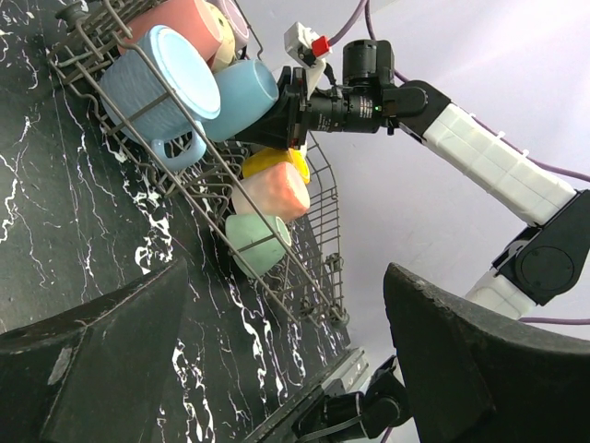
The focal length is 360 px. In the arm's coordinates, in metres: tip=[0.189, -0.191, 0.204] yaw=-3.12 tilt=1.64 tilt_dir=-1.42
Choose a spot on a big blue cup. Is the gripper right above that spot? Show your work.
Big blue cup: at (249, 89)
Spot straight below the gripper: (2, 375)
Error right in the image ≈ 0.027 m
Error up in the image ≈ 0.355 m
Image right, in the arm's axes = (cos(yaw), sin(yaw)) = (cos(-3.12), sin(-3.12)) = (-1.000, -0.022)
Image up, in the arm's axes = (-sin(yaw), cos(yaw)) = (0.022, -1.000)
Move = error right × image right + error up × image up = 0.027 × (-1.000, -0.022) + 0.355 × (0.022, -1.000) = (-0.019, -0.356) m
Goal = tip + move = (0.189, -0.191) + (-0.019, -0.356) = (0.170, -0.547) m
Length of the move = √((-0.019)² + (-0.356)²) = 0.357 m
Lined up (within 0.02 m)? 0.357 ≥ 0.02, so no
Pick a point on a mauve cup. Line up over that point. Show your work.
Mauve cup: at (189, 17)
Spot straight below the gripper: (2, 375)
Error right in the image ≈ -0.076 m (as if seen from straight overhead; perspective puts the point's pixel right of the landing spot)
Error up in the image ≈ 0.341 m
Image right, in the arm's axes = (cos(yaw), sin(yaw)) = (cos(-3.12), sin(-3.12)) = (-1.000, -0.022)
Image up, in the arm's axes = (-sin(yaw), cos(yaw)) = (0.022, -1.000)
Move = error right × image right + error up × image up = -0.076 × (-1.000, -0.022) + 0.341 × (0.022, -1.000) = (0.084, -0.339) m
Goal = tip + move = (0.189, -0.191) + (0.084, -0.339) = (0.273, -0.530) m
Length of the move = √(0.084² + (-0.339)²) = 0.349 m
Lined up already (within 0.02 m)? 0.349 ≥ 0.02, so no
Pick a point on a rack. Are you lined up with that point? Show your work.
Rack: at (95, 32)
Spot straight below the gripper: (2, 375)
Error right in the image ≈ -0.114 m (as if seen from straight overhead; perspective puts the point's pixel right of the landing spot)
Error up in the image ≈ 0.263 m
Image right, in the arm's axes = (cos(yaw), sin(yaw)) = (cos(-3.12), sin(-3.12)) = (-1.000, -0.022)
Image up, in the arm's axes = (-sin(yaw), cos(yaw)) = (0.022, -1.000)
Move = error right × image right + error up × image up = -0.114 × (-1.000, -0.022) + 0.263 × (0.022, -1.000) = (0.120, -0.260) m
Goal = tip + move = (0.189, -0.191) + (0.120, -0.260) = (0.309, -0.451) m
Length of the move = √(0.120² + (-0.260)²) = 0.286 m
Lined up (within 0.02 m)? 0.286 ≥ 0.02, so no
